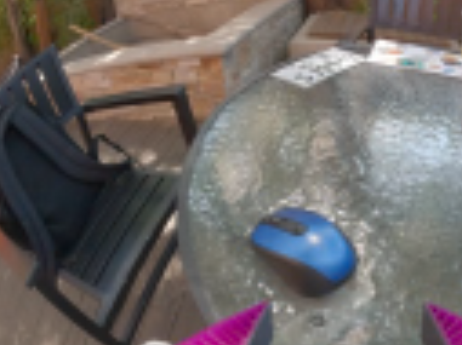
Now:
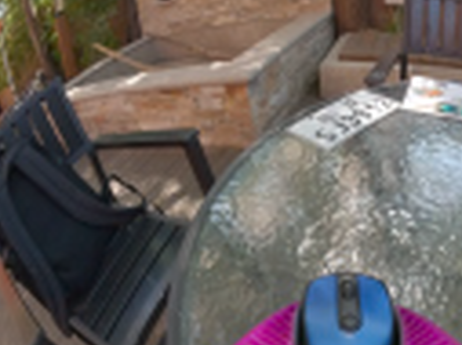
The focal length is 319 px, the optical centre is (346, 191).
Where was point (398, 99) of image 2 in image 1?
[364, 55]
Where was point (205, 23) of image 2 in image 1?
[178, 3]
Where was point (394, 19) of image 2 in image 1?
[362, 0]
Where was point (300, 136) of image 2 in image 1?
[281, 78]
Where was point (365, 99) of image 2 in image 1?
[336, 54]
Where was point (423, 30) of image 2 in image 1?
[389, 8]
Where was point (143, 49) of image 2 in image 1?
[117, 29]
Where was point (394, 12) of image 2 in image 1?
out of view
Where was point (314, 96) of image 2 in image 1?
hidden
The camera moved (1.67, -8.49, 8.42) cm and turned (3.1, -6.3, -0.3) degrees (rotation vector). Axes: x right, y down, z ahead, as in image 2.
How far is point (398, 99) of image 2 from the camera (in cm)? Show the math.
Same point in image 1: (364, 55)
Lens distortion: too large to triangulate
Depth ≈ 52.6 cm
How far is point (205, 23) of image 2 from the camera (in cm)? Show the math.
Same point in image 1: (178, 3)
Lens distortion: too large to triangulate
Depth ≈ 302.6 cm
